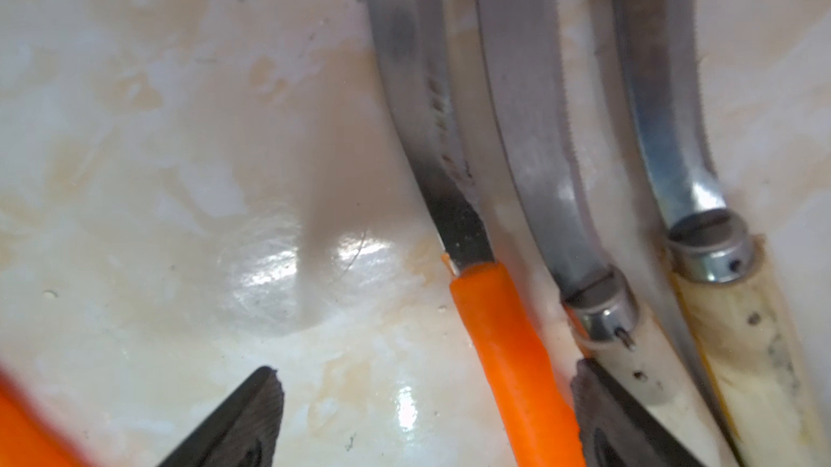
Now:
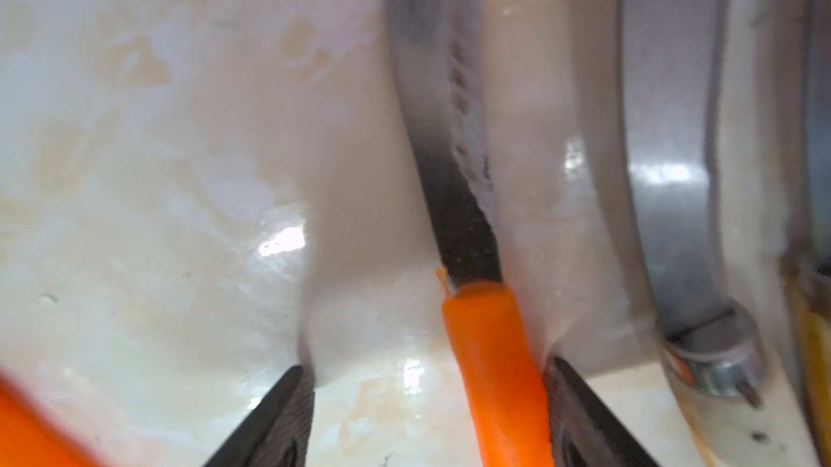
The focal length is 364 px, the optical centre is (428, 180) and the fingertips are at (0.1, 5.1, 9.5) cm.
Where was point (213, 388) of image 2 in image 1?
[194, 376]
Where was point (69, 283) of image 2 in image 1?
[69, 280]
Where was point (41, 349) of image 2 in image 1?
[40, 344]
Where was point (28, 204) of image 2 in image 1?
[39, 209]
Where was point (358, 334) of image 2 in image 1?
[325, 315]
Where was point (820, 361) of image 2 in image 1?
[688, 315]
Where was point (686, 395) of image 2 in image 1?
[584, 347]
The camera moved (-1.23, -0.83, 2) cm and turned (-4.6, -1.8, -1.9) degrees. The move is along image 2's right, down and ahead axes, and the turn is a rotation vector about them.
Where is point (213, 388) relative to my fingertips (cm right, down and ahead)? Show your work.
Same point in image 1: (194, 376)
Lens distortion: small
With the camera's turn undone = (194, 376) rotated by (4.6, 1.8, 1.9) degrees = (213, 329)
Shift in y = 329 - 388 = -59 px
Pixels from centre = 329 - 180 = 149 px
Depth = (focal length * move down - pixels from centre * move ahead) / shift = (364 * (-0.83) - 149 * 2) / (-59) = (-302.12 - 298) / (-59) = -600.12 / (-59) = 10.2 cm
Right of the camera: about -6.0 cm
Down from the camera: about 5.5 cm
Offset = (right, down, depth) - fingertips = (-6.0, 5.5, 10.2) - (0.1, 5.1, 9.5) = (-6.1, 0.4, 0.7) cm
Would the fingertips close on that exact spot? no
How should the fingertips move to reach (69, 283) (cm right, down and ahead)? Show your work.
Same point in image 1: (69, 280)
Lens distortion: small
With the camera's turn undone = (69, 280) rotated by (4.6, 1.8, 1.9) degrees = (94, 236)
Shift in y = 236 - 283 = -47 px
Pixels from centre = 236 - 180 = 56 px
Depth = (focal length * move down - pixels from centre * move ahead) / shift = (364 * (-0.83) - 56 * 2) / (-47) = (-302.12 - 112) / (-47) = -414.12 / (-47) = 8.8 cm
Right of the camera = (x - centre x) * depth / focal length = (69 - 428) * 8.8 / 364 = -8.7 cm
Down from the camera = (y - centre y) * depth / focal length = (283 - 180) * 8.8 / 364 = 2.5 cm
Offset = (right, down, depth) - fingertips = (-8.7, 2.5, 8.8) - (0.1, 5.1, 9.5) = (-8.8, -2.6, -0.7) cm
Would the fingertips close on that exact spot? no
